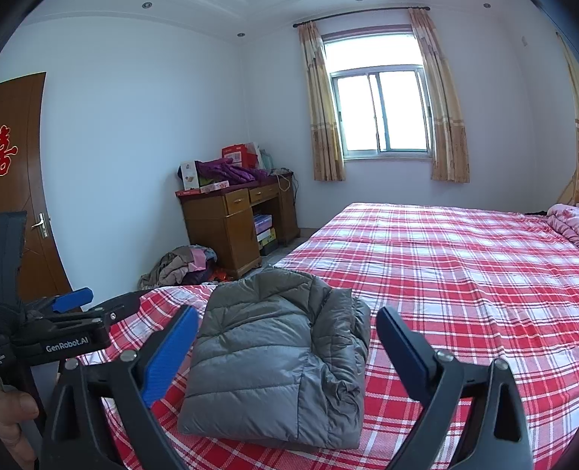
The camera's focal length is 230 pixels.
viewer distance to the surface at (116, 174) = 132.7 cm
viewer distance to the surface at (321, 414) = 20.2 cm
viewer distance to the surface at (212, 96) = 207.5 cm
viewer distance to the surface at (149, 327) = 46.0 cm
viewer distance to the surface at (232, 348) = 28.5 cm
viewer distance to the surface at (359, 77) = 194.7 cm
